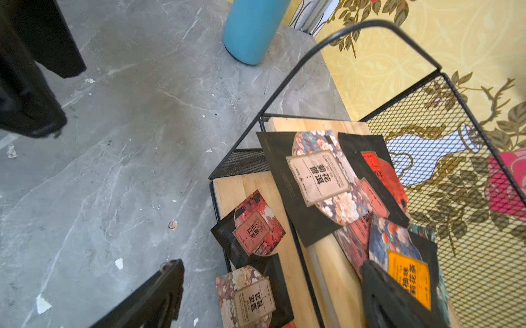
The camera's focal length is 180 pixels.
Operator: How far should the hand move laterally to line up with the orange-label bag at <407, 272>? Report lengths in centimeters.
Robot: Right 11.3 cm
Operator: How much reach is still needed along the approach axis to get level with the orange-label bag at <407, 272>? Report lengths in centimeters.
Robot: 3.8 cm
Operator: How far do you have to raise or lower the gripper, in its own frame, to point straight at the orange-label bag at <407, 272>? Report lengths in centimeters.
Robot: Down 5.5 cm
